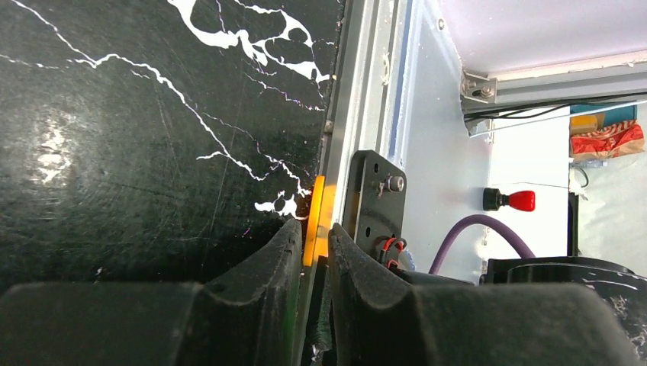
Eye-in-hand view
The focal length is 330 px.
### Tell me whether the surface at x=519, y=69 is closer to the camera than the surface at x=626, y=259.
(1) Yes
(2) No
(1) Yes

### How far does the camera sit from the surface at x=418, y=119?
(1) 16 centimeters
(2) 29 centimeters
(2) 29 centimeters

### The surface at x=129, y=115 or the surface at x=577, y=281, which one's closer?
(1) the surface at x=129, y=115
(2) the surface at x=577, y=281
(1) the surface at x=129, y=115

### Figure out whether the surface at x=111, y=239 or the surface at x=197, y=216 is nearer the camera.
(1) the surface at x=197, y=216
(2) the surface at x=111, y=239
(2) the surface at x=111, y=239

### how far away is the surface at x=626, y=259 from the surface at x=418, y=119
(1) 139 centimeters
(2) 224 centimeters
(2) 224 centimeters

